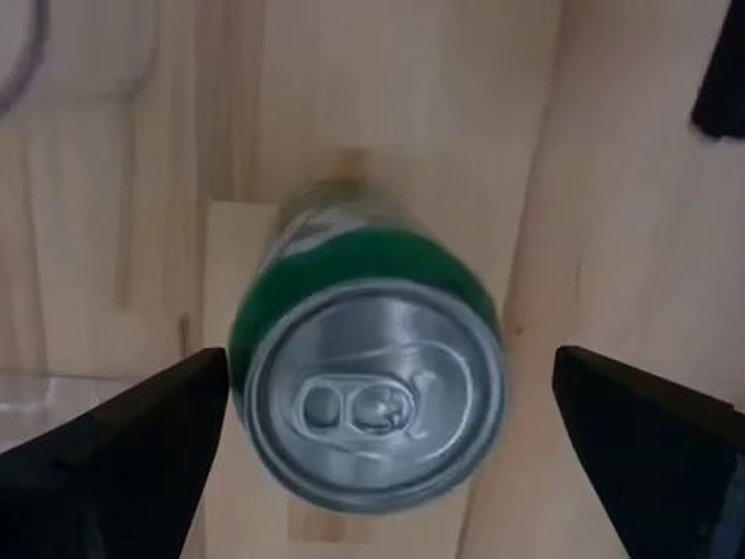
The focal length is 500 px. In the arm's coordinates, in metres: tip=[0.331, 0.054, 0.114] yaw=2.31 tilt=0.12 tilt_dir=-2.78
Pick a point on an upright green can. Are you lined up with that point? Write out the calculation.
Upright green can: at (374, 387)
Spot straight below the gripper: (387, 372)
Offset right in the picture ≈ -0.004 m
Offset up in the picture ≈ 0.001 m
Picture right, in the arm's axes = (cos(yaw), sin(yaw)) = (cos(2.31), sin(2.31)) = (-0.674, 0.739)
Picture up, in the arm's axes = (-sin(yaw), cos(yaw)) = (-0.739, -0.674)
Move = offset right × picture right + offset up × picture up = -0.004 × (-0.674, 0.739) + 0.001 × (-0.739, -0.674) = (0.002, -0.004) m
New position = tip + move = (0.331, 0.054) + (0.002, -0.004) = (0.333, 0.050) m
Length of the move = √(0.002² + (-0.004)²) = 0.004 m
Lined up (within 0.02 m)? 0.004 < 0.02, so yes
